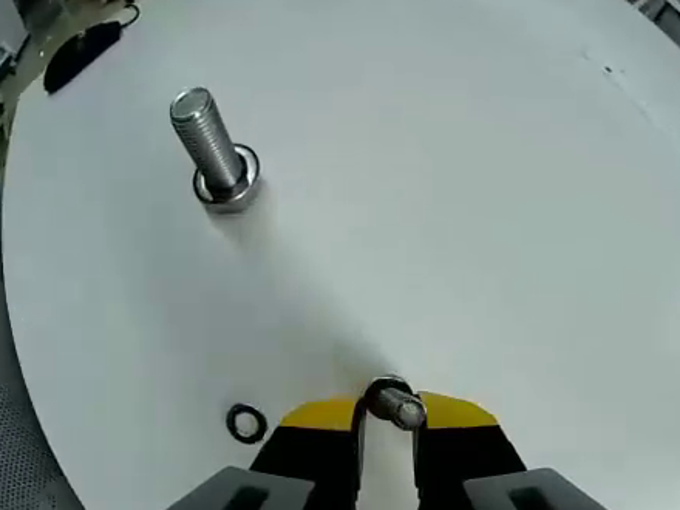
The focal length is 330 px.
From the camera's point of view, is the spot at (453, 246) or the spare washer seen at (246, 424) farther away?
The spot at (453, 246)

Depth of the threaded stud seen at (210, 146) from the viewer? Measure in inches.
4.8 inches

Would you say the spot at (402, 11) or the white tabletop seen at (510, 176) is farther from the camera?
The spot at (402, 11)

depth of the spot at (530, 377)
Measure in inches.
5.1 inches

